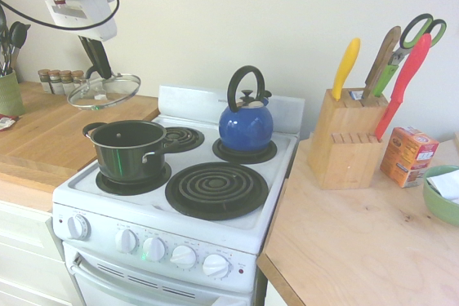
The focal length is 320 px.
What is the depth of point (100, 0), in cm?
55.4
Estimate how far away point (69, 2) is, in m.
0.559
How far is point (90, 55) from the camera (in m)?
0.679
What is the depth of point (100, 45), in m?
0.655
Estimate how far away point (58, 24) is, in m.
0.679
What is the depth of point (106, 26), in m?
0.571
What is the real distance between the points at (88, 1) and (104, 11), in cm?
2.9
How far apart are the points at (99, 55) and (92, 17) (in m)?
0.118
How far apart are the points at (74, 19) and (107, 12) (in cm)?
8.8
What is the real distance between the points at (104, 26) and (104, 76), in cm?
14.3
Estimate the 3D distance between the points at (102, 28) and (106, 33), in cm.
1.0
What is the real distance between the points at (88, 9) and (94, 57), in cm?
13.4
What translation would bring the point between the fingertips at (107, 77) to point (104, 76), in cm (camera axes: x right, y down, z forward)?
-0.2, 0.3, -1.5
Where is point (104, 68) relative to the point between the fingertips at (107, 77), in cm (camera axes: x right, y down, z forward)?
0.3, -1.1, -2.4
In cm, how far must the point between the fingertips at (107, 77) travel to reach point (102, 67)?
3.1
